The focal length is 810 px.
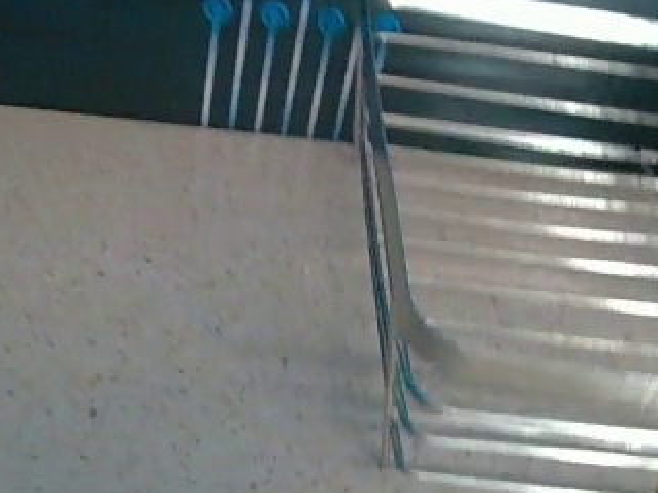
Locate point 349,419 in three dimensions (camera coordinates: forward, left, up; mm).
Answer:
(377, -8, -78)

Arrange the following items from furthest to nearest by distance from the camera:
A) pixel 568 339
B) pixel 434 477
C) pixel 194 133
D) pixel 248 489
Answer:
pixel 194 133 → pixel 568 339 → pixel 434 477 → pixel 248 489

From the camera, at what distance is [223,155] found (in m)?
0.52

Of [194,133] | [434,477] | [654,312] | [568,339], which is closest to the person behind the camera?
[434,477]

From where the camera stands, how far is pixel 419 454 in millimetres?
370

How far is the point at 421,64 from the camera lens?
53.4 cm

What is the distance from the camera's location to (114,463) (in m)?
0.33

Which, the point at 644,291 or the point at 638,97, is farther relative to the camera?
the point at 638,97

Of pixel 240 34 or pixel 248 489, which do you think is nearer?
pixel 248 489

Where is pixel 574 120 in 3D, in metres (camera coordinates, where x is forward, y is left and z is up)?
(0.571, -0.169, 0.088)

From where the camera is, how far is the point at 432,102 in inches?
21.71

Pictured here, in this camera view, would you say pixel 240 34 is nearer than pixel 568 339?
No

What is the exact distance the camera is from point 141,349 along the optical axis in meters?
0.38

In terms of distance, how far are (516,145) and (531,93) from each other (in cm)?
3.9

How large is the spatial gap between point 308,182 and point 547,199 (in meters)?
0.16

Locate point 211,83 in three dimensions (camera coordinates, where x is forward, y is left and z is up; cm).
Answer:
(52.7, 7.9, 10.9)

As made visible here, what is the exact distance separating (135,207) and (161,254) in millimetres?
44

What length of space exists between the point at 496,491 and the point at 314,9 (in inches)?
11.83

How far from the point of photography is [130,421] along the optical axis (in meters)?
0.35

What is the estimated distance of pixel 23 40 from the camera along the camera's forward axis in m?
0.50

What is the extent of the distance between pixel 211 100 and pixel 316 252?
0.14m

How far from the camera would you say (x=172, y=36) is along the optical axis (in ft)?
1.65

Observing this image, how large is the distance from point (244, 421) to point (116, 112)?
263 mm
